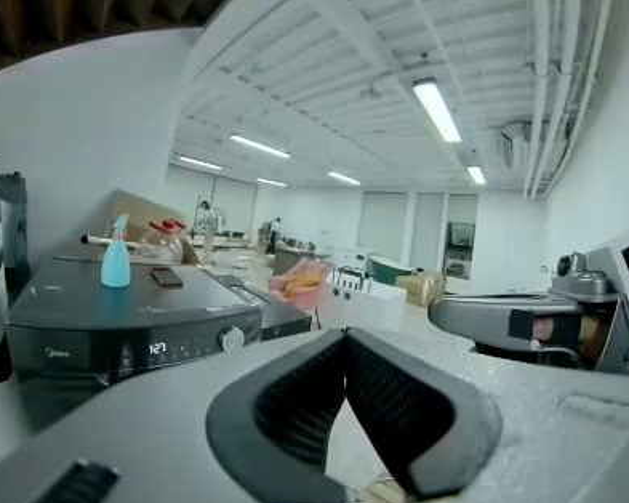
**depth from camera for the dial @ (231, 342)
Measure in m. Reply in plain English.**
Around 0.61 metres.

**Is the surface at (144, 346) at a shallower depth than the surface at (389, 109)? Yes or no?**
yes

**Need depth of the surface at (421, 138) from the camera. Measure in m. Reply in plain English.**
3.21 metres.

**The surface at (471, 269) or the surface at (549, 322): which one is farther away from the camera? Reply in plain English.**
Looks like the surface at (471, 269).

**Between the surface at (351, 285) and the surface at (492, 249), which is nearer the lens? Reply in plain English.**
The surface at (351, 285) is closer to the camera.

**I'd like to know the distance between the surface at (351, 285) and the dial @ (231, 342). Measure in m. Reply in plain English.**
Estimated: 2.93 metres.

